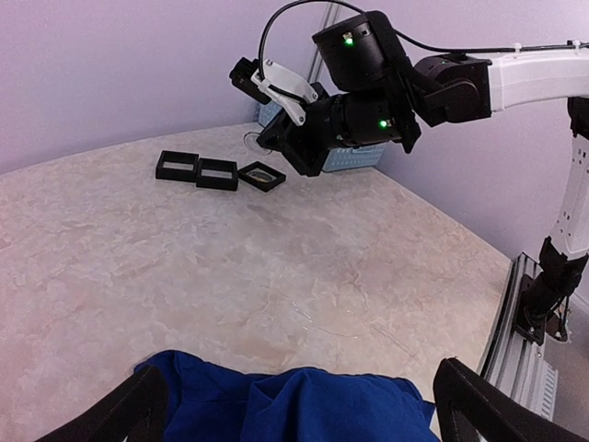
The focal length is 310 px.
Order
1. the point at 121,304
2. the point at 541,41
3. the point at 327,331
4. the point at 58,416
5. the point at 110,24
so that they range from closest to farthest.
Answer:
the point at 58,416
the point at 121,304
the point at 327,331
the point at 110,24
the point at 541,41

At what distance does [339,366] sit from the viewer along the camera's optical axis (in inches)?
12.38

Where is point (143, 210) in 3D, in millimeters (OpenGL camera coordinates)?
(-218, 11, -433)

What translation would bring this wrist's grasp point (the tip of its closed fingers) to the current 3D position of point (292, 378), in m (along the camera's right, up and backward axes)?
(-0.001, -0.057, -0.108)

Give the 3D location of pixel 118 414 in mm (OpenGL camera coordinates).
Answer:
(-46, -51, -65)

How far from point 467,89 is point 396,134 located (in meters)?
0.079

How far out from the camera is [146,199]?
454mm

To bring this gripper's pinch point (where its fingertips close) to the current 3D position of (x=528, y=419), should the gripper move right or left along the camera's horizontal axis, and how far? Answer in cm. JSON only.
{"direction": "right", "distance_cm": 5.8}

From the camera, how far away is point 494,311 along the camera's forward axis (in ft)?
1.454

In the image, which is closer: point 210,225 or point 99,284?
point 99,284

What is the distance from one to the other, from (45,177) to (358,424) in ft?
1.825

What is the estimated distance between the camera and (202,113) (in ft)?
2.297

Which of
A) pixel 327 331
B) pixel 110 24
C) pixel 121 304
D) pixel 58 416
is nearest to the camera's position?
pixel 58 416

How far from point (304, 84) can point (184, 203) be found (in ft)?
0.837

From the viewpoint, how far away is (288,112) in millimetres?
319

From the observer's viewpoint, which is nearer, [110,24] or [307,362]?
[307,362]

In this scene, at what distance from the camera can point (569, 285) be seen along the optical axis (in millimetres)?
384

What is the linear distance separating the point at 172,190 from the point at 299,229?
0.696ft

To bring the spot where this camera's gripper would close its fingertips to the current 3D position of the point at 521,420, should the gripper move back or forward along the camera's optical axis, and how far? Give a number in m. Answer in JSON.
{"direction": "back", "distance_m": 0.038}

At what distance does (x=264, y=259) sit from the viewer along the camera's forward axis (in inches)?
16.54

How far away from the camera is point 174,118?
0.650 m

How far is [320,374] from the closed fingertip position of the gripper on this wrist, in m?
0.134

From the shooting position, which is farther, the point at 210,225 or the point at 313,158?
the point at 210,225

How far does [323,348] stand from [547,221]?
61.9 centimetres

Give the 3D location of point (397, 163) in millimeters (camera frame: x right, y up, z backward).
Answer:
(270, 142, -806)

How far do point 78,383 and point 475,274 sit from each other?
60.2 centimetres

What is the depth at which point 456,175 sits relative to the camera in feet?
2.322
